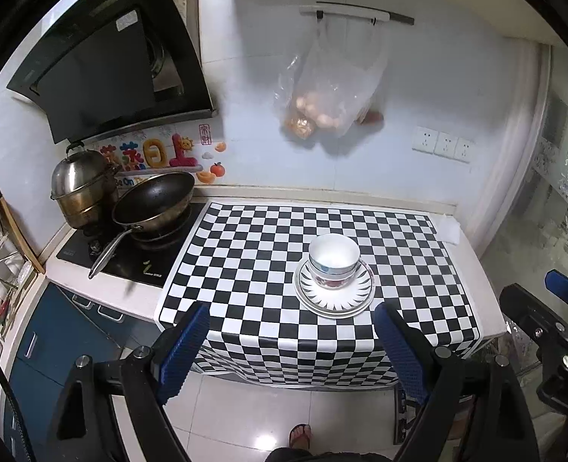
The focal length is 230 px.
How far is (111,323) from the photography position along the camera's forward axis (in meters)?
0.714

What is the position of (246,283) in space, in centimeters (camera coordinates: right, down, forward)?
(-9.3, 12.9, 56.3)

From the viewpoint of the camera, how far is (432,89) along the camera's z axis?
19.89 inches

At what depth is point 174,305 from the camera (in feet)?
1.661

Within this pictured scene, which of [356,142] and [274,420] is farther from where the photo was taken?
[274,420]

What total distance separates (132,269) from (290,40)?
2.643 ft

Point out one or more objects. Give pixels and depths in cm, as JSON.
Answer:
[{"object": "checkered cloth", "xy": [251, 254], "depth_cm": 63.8}]

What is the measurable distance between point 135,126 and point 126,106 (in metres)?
0.223

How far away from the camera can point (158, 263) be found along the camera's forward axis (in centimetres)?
60.3

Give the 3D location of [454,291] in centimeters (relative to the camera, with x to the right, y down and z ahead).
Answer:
(47.7, 16.7, 50.5)

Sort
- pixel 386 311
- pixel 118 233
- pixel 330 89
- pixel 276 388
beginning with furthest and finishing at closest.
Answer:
pixel 276 388 → pixel 118 233 → pixel 330 89 → pixel 386 311

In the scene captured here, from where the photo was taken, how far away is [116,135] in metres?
0.665

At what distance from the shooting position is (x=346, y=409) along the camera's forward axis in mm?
847

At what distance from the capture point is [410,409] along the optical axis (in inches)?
28.14

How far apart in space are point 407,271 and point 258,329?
0.424 metres

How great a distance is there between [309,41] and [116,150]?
0.860 meters

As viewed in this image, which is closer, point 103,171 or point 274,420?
point 103,171

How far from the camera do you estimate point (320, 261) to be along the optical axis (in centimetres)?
46.5
